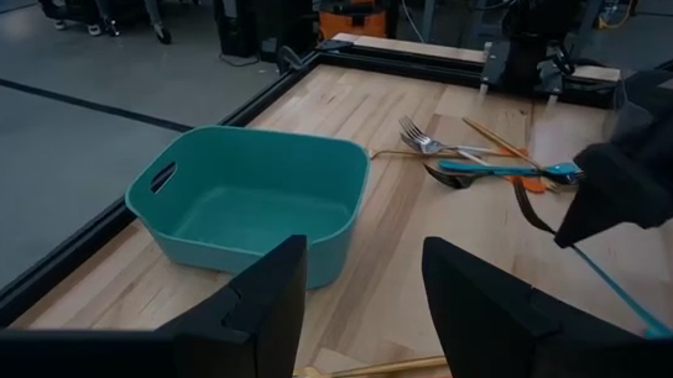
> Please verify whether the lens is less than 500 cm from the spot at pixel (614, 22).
yes
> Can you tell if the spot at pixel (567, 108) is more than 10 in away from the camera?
yes
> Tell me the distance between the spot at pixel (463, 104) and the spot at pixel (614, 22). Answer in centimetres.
approx. 384.1 cm
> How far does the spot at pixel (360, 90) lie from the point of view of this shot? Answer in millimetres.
approx. 686 mm
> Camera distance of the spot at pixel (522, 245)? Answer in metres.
approx. 0.402 m
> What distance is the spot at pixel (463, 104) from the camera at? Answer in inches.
approx. 25.4 in
